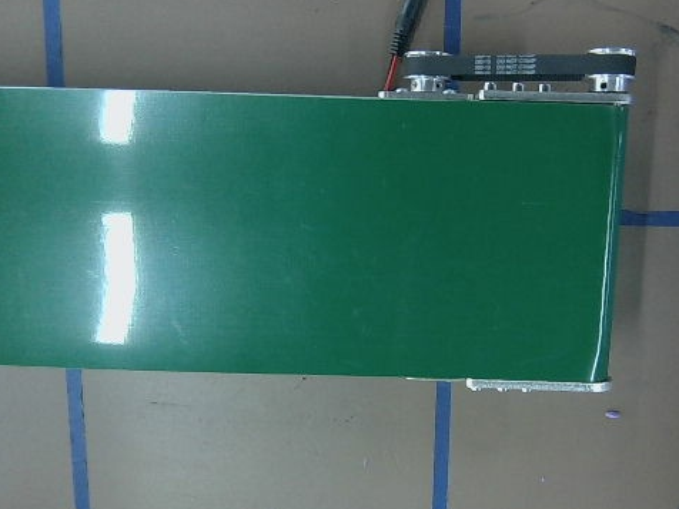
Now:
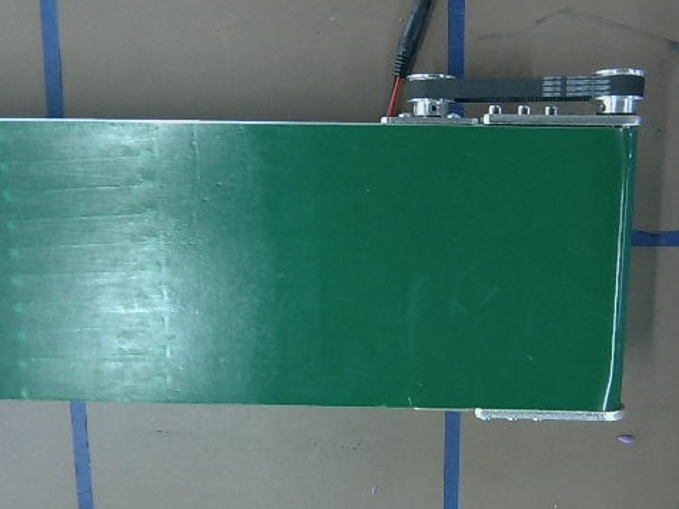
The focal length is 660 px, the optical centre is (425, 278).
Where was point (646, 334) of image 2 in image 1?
[634, 312]
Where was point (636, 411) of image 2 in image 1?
[623, 385]
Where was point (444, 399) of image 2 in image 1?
[436, 369]
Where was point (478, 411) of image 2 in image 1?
[469, 381]
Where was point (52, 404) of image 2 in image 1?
[48, 371]
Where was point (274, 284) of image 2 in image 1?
[271, 254]
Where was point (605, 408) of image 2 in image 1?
[593, 379]
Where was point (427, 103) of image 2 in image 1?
[423, 80]
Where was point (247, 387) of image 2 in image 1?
[244, 355]
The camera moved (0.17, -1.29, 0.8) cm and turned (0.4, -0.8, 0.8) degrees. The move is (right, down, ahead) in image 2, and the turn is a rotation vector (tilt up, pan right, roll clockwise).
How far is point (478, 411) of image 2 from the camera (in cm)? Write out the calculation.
Match in image 1: (469, 381)
Lens distortion: small
Corrected for the turn = (469, 381) rotated by (-0.4, 0.8, -0.8) degrees = (480, 385)
Disparity in y = 385 - 411 = -26 px
Pixels from centre = 385 - 278 = 107 px
Depth = (focal length * move down - pixels from centre * move ahead) / disparity = (660 * (-1.29) - 107 * 0.8) / (-26) = (-851.4 - 85.6) / (-26) = -937 / (-26) = 36.0 cm
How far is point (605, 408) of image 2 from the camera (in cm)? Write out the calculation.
Match in image 1: (593, 379)
Lens distortion: small
Corrected for the turn = (593, 379) rotated by (-0.4, 0.8, -0.8) degrees = (604, 382)
Disparity in y = 382 - 408 = -26 px
Pixels from centre = 382 - 278 = 104 px
Depth = (focal length * move down - pixels from centre * move ahead) / disparity = (660 * (-1.29) - 104 * 0.8) / (-26) = (-851.4 - 83.2) / (-26) = -934.6 / (-26) = 35.9 cm
